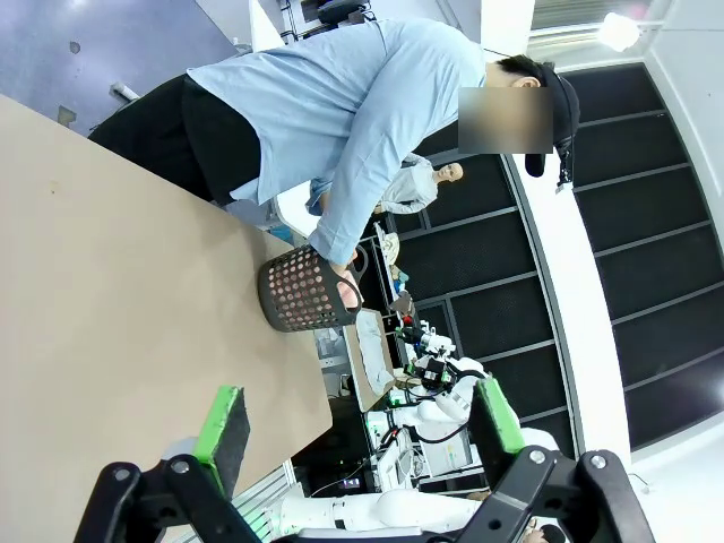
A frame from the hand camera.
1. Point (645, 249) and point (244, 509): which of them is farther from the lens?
point (645, 249)
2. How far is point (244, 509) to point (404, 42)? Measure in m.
1.13
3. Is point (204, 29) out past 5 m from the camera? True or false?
False
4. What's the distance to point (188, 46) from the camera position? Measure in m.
2.57
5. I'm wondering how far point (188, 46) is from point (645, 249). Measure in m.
5.10
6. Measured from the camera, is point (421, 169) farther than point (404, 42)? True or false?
True
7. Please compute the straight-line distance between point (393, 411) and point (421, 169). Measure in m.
1.92
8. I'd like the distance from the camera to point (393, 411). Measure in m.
2.18
